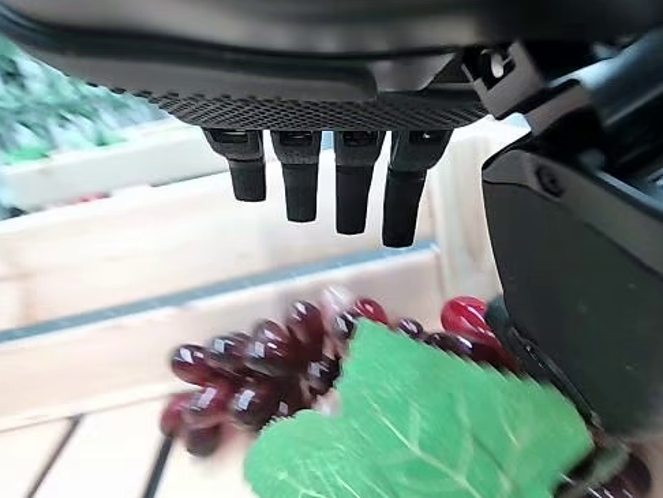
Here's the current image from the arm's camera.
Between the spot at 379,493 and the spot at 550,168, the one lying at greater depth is the spot at 379,493.
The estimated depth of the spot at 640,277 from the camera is 5.7 centimeters.
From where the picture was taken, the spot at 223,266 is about 25.8 centimeters away.
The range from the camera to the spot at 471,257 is 25.8 centimeters.
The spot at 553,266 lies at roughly 7.2 centimeters from the camera.
